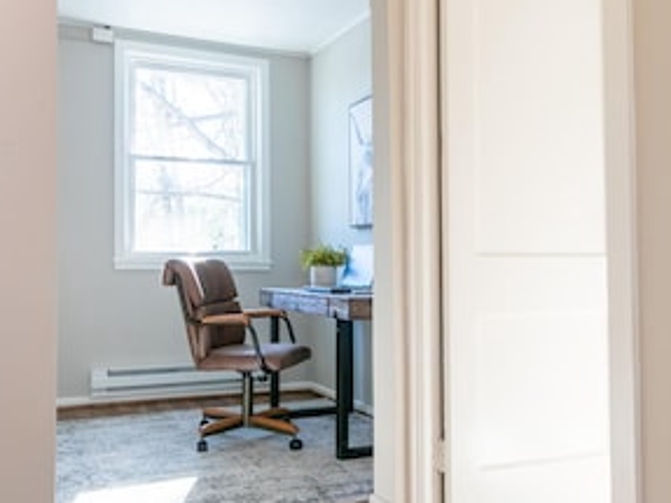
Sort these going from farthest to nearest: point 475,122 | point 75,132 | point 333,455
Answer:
point 75,132, point 333,455, point 475,122

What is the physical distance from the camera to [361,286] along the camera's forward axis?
3770 mm

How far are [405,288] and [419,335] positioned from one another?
155 mm

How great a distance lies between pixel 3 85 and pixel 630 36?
117 cm

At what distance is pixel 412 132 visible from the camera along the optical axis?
2.06 meters

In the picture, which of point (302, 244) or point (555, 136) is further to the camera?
point (302, 244)

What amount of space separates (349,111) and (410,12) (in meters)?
2.22

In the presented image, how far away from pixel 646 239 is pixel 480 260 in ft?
2.55

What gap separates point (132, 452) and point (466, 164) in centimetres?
213

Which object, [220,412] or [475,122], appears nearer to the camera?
[475,122]

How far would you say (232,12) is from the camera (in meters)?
3.98

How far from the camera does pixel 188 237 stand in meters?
4.48

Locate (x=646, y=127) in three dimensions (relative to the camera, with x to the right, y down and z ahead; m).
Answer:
(0.62, -0.24, 1.31)

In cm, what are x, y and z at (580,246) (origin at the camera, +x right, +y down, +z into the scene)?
(82, -1, 221)

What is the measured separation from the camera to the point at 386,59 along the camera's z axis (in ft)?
6.89

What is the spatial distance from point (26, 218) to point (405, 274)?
141 cm

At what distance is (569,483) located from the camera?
2.20m

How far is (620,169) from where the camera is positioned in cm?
135

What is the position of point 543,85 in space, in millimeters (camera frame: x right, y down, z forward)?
(691, -551, 2197)

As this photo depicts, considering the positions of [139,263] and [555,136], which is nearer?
[555,136]

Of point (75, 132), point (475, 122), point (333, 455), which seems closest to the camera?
point (475, 122)

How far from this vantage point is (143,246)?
4342mm

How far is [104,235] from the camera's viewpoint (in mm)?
4208
